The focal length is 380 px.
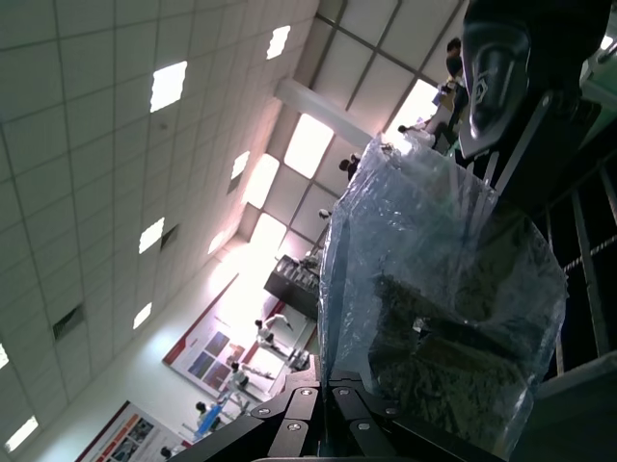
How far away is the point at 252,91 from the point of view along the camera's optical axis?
6696mm

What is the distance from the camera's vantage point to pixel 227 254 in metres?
9.513

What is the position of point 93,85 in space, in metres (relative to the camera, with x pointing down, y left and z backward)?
(-1.368, 2.017, -3.547)

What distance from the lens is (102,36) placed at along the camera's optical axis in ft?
10.976

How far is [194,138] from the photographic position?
5.798 meters

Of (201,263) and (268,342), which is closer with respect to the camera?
(268,342)

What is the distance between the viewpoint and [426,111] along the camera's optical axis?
298.49 inches

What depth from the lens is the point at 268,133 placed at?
858.9 cm

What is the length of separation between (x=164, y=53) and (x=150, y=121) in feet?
2.806

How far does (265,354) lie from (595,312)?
836.9 cm

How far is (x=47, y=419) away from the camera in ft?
21.324

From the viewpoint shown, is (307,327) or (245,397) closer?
(245,397)

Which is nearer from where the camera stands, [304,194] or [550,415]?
[550,415]

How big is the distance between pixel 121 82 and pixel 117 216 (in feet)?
6.342

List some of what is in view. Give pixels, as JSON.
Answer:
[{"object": "packaging", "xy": [440, 319]}, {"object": "graphics card", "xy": [443, 352]}]

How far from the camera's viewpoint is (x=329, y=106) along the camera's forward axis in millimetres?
7587

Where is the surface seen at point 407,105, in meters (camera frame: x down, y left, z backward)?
(-2.521, -2.057, -7.655)

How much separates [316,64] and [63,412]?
8.367 m
